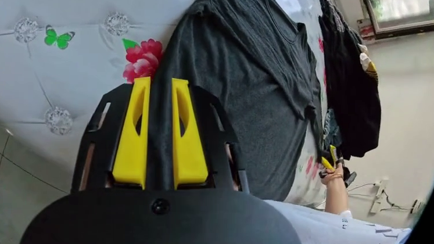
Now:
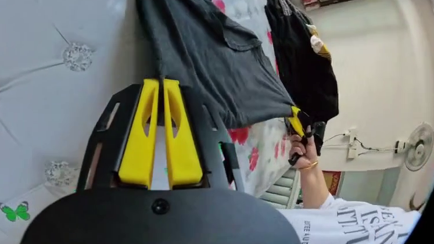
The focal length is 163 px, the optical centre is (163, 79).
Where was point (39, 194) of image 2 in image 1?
[88, 34]
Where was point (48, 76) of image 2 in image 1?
out of view
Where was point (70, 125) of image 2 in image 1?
out of view
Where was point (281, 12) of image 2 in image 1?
[335, 27]
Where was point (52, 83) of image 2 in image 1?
out of view
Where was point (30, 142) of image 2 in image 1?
out of view
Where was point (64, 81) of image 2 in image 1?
out of view
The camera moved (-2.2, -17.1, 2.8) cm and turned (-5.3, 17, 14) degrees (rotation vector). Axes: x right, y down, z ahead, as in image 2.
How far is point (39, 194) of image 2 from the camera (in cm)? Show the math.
Match in image 1: (88, 34)
Lens distortion: too large to triangulate
Depth by eye ≈ 12.2 cm
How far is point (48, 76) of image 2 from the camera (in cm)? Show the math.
Match in image 1: out of view, so can't triangulate
Depth by eye ≈ 15.2 cm
